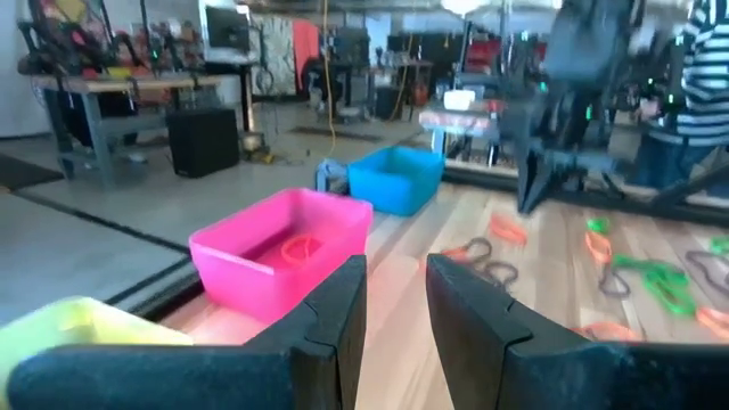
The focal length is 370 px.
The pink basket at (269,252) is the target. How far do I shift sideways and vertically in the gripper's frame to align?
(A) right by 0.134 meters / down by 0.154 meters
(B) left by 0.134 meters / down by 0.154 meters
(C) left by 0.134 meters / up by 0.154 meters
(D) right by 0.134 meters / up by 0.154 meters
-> (B) left by 0.134 meters / down by 0.154 meters
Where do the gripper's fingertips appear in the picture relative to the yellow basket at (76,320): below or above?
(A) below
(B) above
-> (B) above
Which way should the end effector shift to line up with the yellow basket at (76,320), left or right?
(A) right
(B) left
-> (B) left
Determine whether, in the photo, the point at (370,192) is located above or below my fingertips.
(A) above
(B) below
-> (A) above
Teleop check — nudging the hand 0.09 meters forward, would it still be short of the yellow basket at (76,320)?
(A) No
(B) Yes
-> (B) Yes
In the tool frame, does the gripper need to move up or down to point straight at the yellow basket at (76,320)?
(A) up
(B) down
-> (B) down
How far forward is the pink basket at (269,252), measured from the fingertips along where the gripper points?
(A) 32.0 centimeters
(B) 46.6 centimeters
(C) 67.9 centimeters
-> (A) 32.0 centimeters
